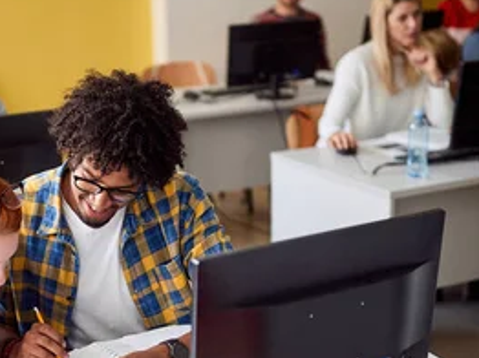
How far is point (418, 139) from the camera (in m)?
3.604
